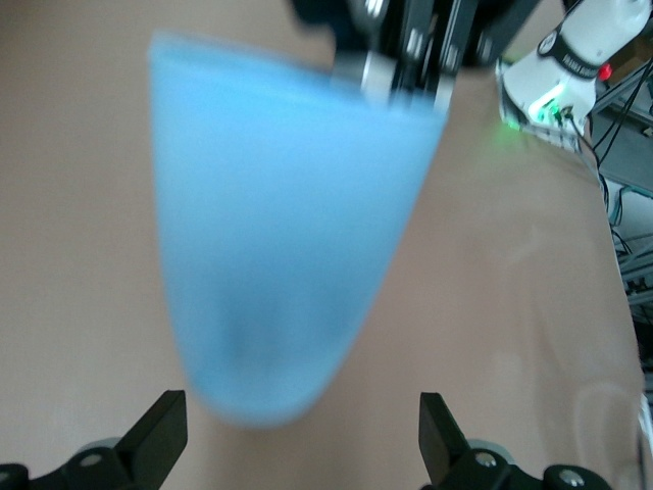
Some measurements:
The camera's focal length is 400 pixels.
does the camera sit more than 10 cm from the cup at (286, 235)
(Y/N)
Y
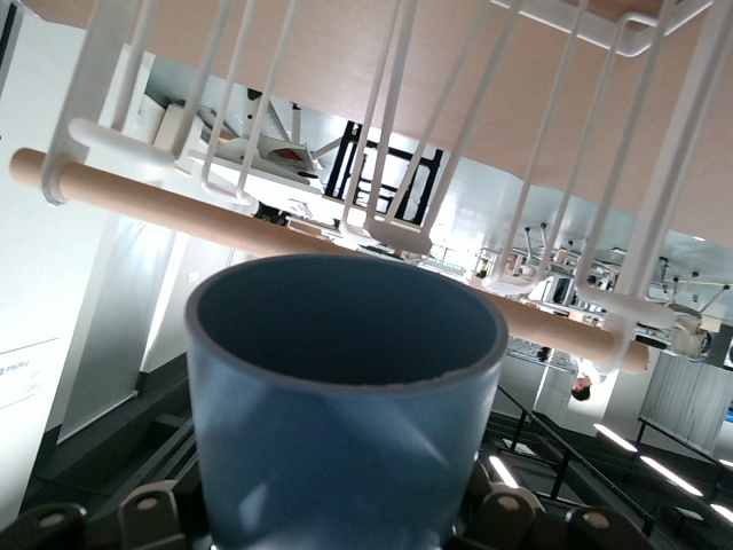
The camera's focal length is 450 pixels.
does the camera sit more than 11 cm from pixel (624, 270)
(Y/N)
Y
